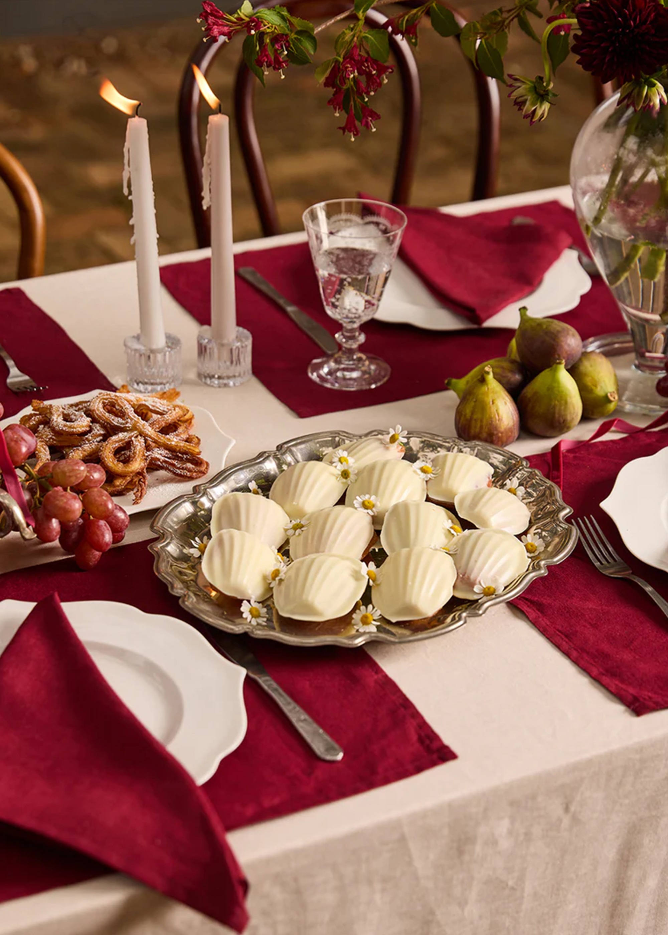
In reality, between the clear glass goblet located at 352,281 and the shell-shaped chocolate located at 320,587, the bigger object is the clear glass goblet.
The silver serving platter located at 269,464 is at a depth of 1.22 m.
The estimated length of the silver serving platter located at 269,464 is 0.29 m.
